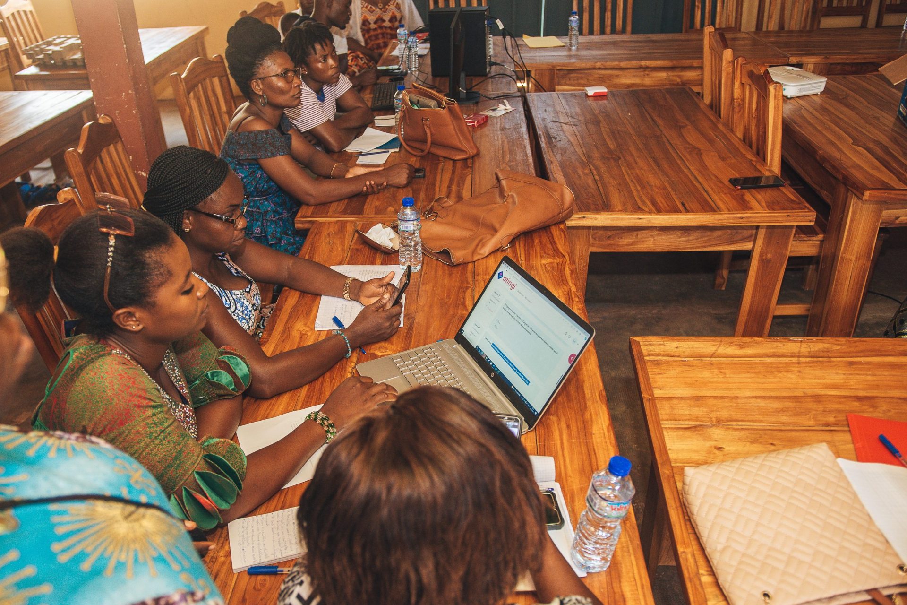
distance from camera to the brown leather bag @ (492, 217)?

~7.6 feet.

Checking: how far is the plastic water bottle @ (603, 516) from my camera right now?

~4.7 feet.

Tell me how far into the scene the silver laptop sits, measured from the camera.

~5.9 feet.

how much further back is pixel (324, 238) compared to pixel (561, 505)

~3.0 feet.

How far does the plastic water bottle @ (603, 516) sit from the silver laptop @ (499, 349)?

~1.5 feet.

What's the depth of pixel (461, 462) in this frame?

~3.7 feet.

how far apart the brown leather bag @ (492, 217) and pixel (74, 452)

~4.7 feet.

